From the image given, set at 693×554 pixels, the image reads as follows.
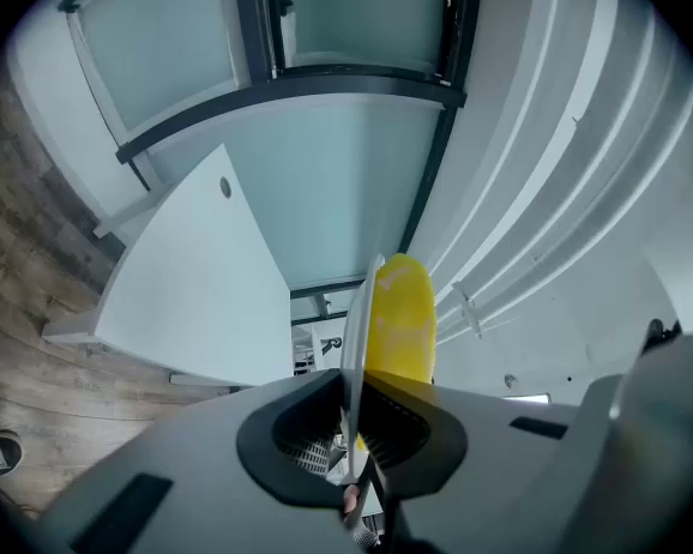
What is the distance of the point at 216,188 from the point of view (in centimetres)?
38.1

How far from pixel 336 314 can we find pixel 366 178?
1.92 metres

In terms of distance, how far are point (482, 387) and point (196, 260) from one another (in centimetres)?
361.5

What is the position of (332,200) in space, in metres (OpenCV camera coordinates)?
(-0.080, -0.450, 1.022)

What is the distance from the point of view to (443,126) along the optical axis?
67.3 centimetres

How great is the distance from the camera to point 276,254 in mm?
1308

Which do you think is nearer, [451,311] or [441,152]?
[441,152]

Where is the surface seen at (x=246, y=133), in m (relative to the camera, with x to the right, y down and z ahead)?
(-0.422, -0.614, 0.597)

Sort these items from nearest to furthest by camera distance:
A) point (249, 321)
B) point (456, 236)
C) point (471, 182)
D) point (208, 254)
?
point (208, 254)
point (249, 321)
point (471, 182)
point (456, 236)

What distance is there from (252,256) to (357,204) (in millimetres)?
732

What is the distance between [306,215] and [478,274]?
110.8cm

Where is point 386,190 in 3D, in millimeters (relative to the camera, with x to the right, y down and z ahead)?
(241, -525, 1021)

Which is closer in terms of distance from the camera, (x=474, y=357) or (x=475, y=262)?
(x=475, y=262)

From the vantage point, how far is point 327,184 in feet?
3.02

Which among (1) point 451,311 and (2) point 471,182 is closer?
(2) point 471,182

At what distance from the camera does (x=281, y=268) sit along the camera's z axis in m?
1.46

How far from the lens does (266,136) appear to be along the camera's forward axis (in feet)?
2.09

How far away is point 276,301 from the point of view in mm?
777

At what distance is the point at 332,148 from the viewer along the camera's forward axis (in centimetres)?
75.9

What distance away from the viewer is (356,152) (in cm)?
80.1

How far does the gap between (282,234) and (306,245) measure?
199 millimetres

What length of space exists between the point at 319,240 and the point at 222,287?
953 millimetres

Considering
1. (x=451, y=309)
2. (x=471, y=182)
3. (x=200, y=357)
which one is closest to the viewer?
(x=200, y=357)
